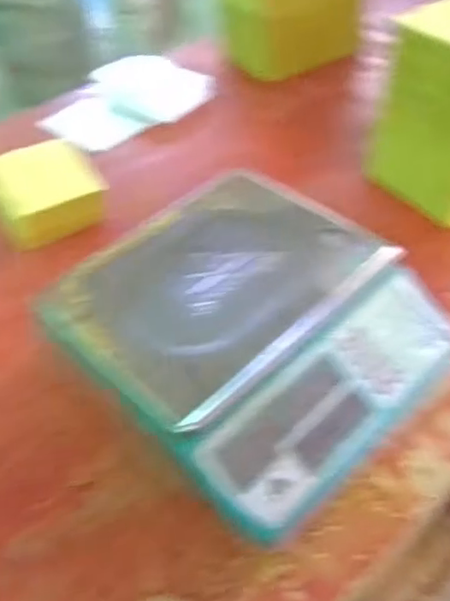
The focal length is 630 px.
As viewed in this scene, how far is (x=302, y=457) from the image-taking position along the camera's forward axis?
1.761ft

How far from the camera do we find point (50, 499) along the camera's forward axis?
22.63 inches

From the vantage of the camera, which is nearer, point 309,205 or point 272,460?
point 272,460

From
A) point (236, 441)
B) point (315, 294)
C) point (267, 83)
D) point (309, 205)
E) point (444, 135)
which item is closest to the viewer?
point (236, 441)

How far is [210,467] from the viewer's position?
0.499 m

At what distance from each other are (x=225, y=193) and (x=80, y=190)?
0.239 m

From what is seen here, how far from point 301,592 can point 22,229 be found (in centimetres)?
53.3

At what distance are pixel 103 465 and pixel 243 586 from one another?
0.171 m

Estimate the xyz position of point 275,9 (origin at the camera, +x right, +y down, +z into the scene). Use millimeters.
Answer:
(84, -481, 1017)

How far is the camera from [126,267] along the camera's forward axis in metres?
0.645

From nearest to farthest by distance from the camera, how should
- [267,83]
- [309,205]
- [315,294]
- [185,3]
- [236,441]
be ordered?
[236,441]
[315,294]
[309,205]
[267,83]
[185,3]

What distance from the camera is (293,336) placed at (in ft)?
1.841

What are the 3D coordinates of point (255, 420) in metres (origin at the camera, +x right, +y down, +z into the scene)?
(0.025, 0.100, 0.525)

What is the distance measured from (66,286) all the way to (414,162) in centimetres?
47.2

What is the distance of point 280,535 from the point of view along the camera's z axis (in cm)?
51.0

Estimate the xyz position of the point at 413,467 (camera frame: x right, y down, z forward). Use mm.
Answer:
(171, 151, 576)

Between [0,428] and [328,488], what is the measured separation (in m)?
0.322

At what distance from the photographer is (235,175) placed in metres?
0.716

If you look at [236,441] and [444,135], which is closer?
[236,441]

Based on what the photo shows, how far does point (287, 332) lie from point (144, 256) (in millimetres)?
184

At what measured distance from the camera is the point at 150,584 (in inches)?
20.57

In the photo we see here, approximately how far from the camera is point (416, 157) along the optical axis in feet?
2.621

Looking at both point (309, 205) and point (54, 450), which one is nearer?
point (54, 450)
